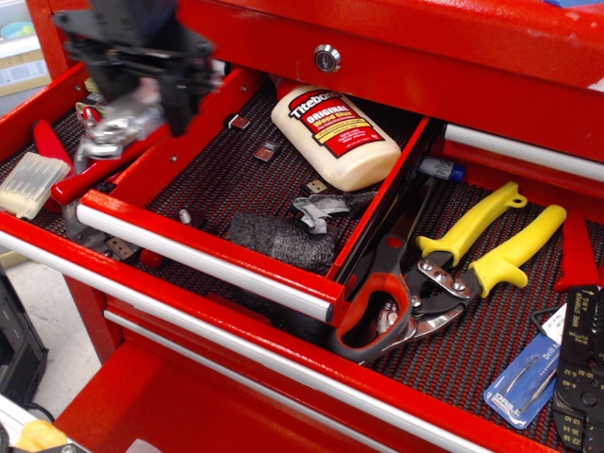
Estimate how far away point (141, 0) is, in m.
0.30
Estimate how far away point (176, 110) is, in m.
0.34
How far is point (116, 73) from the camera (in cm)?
35.0
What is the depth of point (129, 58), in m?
0.33
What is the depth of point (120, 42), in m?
0.31
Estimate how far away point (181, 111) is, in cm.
33.9
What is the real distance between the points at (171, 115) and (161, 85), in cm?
2.4
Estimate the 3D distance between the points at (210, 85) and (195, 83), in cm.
1.0
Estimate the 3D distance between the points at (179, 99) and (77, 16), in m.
0.08
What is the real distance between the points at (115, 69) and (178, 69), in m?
0.05
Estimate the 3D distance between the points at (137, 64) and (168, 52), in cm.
3.4
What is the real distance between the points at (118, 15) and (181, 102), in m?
0.06
